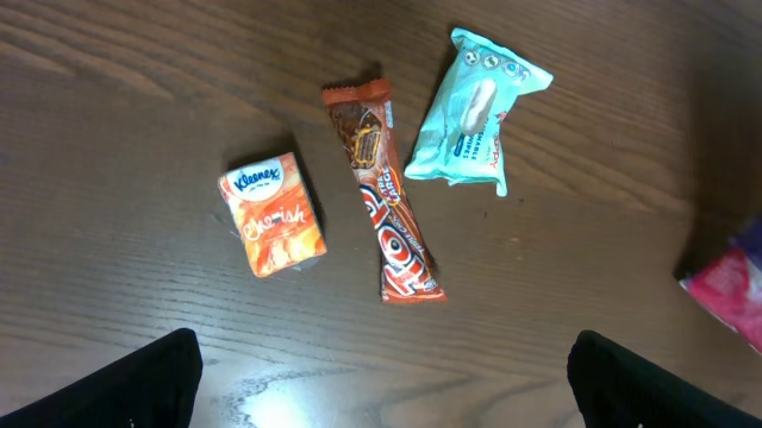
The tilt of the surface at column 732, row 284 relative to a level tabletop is 76 degrees.
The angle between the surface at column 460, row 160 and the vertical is 50 degrees.
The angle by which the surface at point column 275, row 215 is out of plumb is 83 degrees.
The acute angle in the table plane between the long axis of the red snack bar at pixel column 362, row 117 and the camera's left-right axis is 75 degrees.
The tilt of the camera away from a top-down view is 16 degrees.
